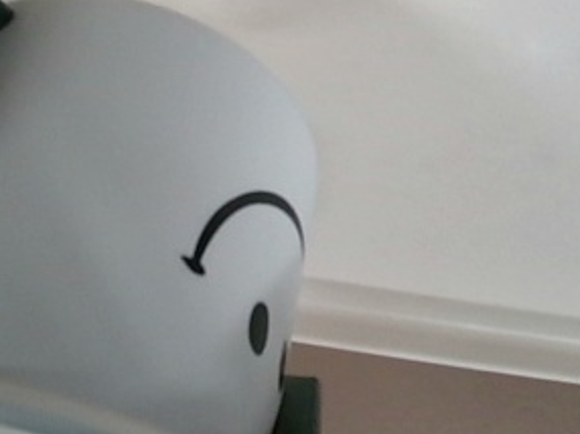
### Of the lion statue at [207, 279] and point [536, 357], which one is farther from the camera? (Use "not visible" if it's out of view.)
not visible

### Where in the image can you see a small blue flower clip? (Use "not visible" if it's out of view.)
not visible

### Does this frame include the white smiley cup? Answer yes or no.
yes

